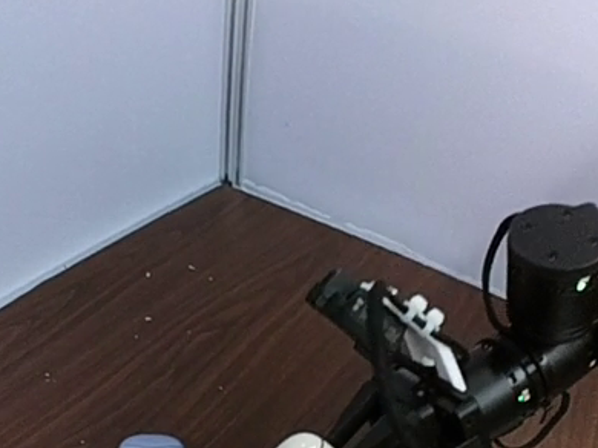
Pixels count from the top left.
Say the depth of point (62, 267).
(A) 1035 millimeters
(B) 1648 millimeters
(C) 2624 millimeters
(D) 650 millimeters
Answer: (D)
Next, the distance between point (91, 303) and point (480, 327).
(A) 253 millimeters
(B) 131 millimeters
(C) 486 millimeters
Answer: (C)
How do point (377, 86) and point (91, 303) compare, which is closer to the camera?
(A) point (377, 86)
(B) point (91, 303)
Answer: (B)
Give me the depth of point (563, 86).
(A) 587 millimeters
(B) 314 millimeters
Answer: (A)
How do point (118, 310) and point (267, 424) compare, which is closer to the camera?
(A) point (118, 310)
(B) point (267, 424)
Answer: (B)
